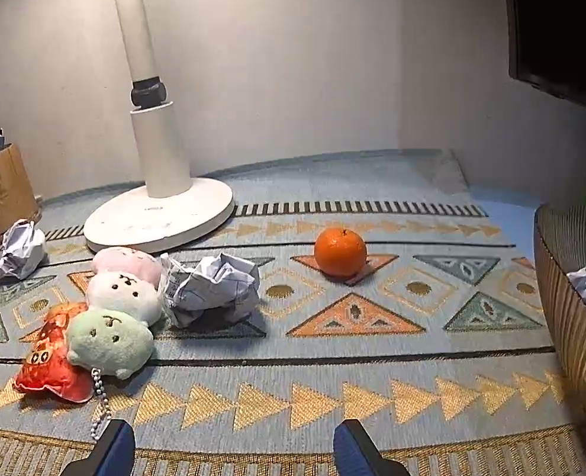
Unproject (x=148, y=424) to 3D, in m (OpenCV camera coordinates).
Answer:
(-0.072, 0.092, 0.155)

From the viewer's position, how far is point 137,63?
318 mm

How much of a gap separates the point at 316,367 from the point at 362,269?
105 mm

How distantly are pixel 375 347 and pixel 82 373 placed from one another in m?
0.17

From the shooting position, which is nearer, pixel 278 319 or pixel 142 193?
pixel 278 319

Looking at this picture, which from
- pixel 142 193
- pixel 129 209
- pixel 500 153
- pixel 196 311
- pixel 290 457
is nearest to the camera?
pixel 290 457

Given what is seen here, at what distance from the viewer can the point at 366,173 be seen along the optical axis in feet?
1.43

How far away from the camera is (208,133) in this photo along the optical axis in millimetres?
429

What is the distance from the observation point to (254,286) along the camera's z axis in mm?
212

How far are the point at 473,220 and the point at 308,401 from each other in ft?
0.94

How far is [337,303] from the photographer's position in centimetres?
24.0

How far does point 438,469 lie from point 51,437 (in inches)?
7.95

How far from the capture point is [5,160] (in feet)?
1.16

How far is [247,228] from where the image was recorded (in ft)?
1.12

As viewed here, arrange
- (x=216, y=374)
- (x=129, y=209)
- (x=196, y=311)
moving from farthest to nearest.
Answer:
(x=129, y=209) → (x=196, y=311) → (x=216, y=374)

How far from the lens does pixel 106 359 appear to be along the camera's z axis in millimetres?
166

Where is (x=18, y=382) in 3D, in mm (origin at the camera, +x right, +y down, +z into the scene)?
(-162, 77, 158)

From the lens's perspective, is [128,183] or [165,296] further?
[128,183]

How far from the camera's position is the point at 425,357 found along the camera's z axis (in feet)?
0.64

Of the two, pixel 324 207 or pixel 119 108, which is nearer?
pixel 324 207

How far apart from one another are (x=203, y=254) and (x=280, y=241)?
6.6 centimetres

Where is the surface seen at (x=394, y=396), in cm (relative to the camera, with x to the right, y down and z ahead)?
(5.5, 7.8, 17.2)

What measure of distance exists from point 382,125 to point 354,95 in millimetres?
48
